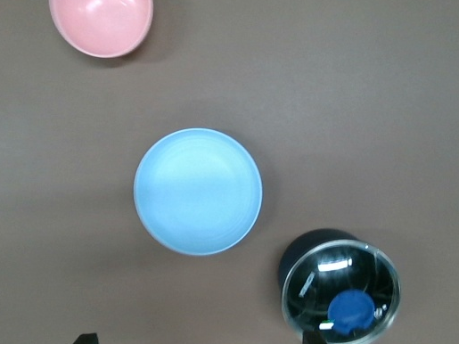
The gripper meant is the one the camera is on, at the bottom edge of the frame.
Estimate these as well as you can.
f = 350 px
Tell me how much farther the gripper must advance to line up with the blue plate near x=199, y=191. 40.2 centimeters
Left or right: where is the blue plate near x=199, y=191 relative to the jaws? Left
